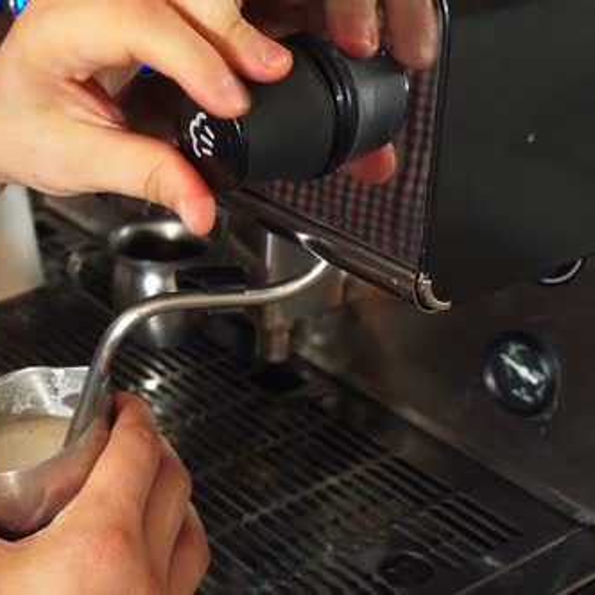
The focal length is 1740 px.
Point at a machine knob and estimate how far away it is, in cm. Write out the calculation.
Pixel: (300, 119)
Edges: (189, 158), (407, 79)
Apparent size = √((407 - 189)² + (158 - 79)²) = 232 px
Actual size ≈ 9.5 cm
Depth = focal length · actual size / apparent size = 1740 · 9.5 / 232 = 71.2 cm
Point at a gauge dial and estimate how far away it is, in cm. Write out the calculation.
Pixel: (522, 375)
Edges: (500, 339), (543, 411)
Apparent size = √((543 - 500)² + (411 - 339)²) = 84 px
Actual size ≈ 4.5 cm
Depth = focal length · actual size / apparent size = 1740 · 4.5 / 84 = 93.2 cm
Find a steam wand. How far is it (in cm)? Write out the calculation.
Pixel: (163, 305)
Edges: (67, 432), (325, 260)
Apparent size = √((325 - 67)² + (432 - 260)²) = 310 px
Actual size ≈ 14.1 cm
Depth = focal length · actual size / apparent size = 1740 · 14.1 / 310 = 79.1 cm
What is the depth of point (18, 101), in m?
0.782
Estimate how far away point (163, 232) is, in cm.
116.2
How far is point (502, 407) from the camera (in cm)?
96.3
